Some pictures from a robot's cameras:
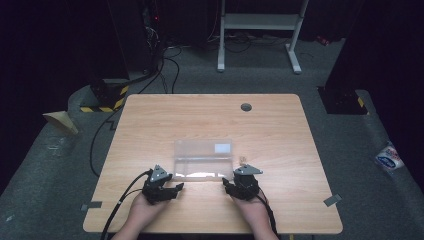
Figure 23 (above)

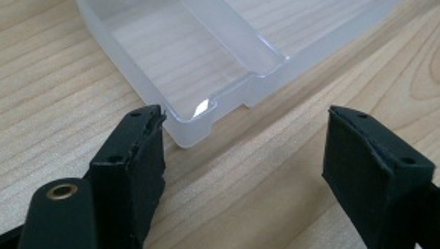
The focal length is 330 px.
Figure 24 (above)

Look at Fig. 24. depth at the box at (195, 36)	13.8 cm
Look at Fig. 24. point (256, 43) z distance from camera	13.0 cm
